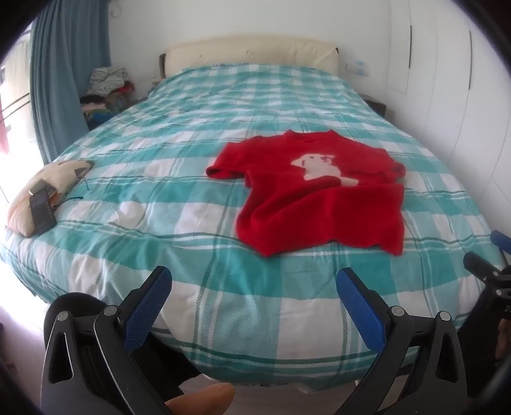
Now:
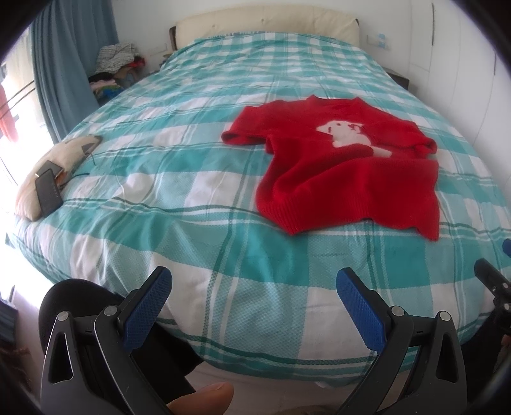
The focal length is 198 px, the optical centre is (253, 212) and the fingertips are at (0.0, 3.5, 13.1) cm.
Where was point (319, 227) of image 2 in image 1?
[290, 249]
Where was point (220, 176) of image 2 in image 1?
[205, 207]
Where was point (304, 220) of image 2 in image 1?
[277, 244]
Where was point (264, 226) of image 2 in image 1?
[243, 250]
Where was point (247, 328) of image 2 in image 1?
[231, 333]
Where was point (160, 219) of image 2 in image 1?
[154, 243]
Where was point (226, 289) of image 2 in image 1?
[212, 301]
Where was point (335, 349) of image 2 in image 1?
[308, 349]
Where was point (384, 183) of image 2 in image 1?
[349, 209]
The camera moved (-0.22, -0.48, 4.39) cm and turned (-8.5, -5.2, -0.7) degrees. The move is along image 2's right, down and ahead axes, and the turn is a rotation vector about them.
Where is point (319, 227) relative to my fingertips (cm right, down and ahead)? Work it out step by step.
In image 1: (290, 249)
Lens distortion: too large to triangulate
Estimated depth ≈ 22.0 cm
Right of the camera ≈ 7.7 cm
Down from the camera ≈ 1.8 cm
Offset = (right, down, depth) - fingertips = (7.7, 1.8, 22.0) - (0.0, 3.5, 13.1) = (7.7, -1.7, 8.9) cm
Would the fingertips close on that exact spot? no
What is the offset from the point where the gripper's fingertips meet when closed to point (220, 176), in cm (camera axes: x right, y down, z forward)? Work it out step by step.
In image 1: (205, 207)
Lens distortion: small
Without the rotation = (205, 207) rotated by (8.5, 5.2, 0.7) degrees = (223, 177)
Shift in x = 223 - 220 = 3 px, too small to triangulate
Estimated depth ≈ 29.9 cm
Right of the camera ≈ -5.0 cm
Down from the camera ≈ -5.6 cm
Offset = (right, down, depth) - fingertips = (-5.0, -5.6, 29.9) - (0.0, 3.5, 13.1) = (-5.0, -9.1, 16.8) cm
Would the fingertips close on that exact spot? no
